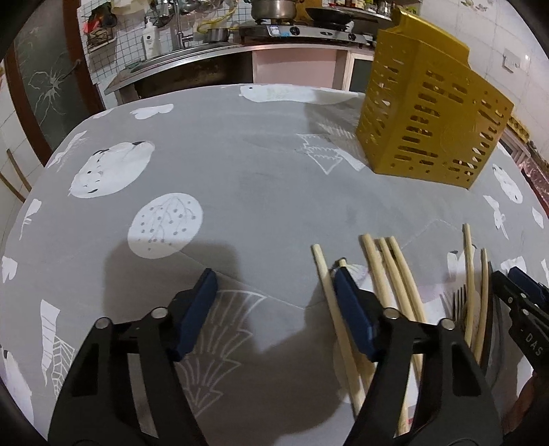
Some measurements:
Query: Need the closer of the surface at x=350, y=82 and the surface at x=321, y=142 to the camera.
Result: the surface at x=321, y=142
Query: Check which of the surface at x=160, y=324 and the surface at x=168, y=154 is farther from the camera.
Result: the surface at x=168, y=154
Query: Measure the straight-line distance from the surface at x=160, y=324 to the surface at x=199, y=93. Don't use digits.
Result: thirty-three centimetres
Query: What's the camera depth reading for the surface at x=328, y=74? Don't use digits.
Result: one hundred one centimetres
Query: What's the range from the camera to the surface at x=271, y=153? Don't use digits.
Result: eighteen centimetres
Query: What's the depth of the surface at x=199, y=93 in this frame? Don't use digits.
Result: twenty-eight centimetres
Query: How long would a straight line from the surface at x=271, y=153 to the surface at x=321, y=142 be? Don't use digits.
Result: five centimetres
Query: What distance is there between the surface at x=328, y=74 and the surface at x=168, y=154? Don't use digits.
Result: one hundred twenty-one centimetres
